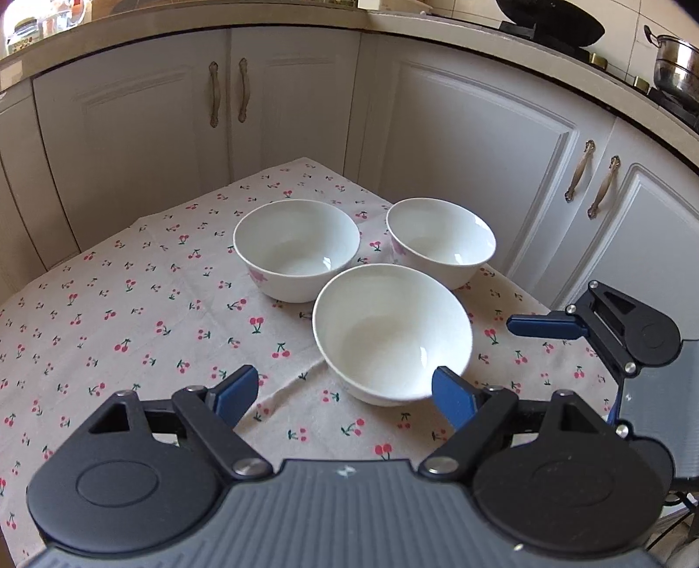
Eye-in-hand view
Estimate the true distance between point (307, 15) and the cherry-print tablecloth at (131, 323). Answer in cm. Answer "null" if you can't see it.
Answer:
64.3
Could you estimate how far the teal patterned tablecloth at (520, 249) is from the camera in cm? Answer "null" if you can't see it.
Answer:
null
